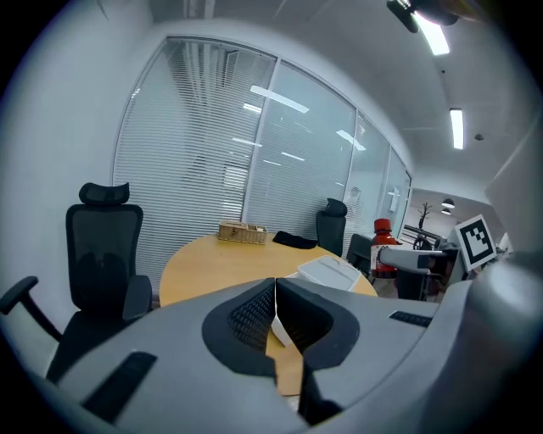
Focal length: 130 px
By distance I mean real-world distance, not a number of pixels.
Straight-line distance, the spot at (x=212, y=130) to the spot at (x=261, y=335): 1025 millimetres.
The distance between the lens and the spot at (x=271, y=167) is 954 millimetres.
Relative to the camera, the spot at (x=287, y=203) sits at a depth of 1080 millimetres.
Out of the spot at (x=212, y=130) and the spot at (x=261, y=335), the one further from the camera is the spot at (x=212, y=130).
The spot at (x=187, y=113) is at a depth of 626 millimetres.
